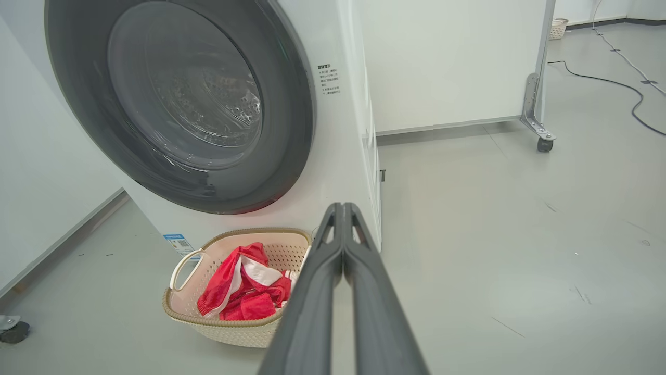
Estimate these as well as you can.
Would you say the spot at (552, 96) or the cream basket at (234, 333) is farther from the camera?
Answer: The spot at (552, 96).
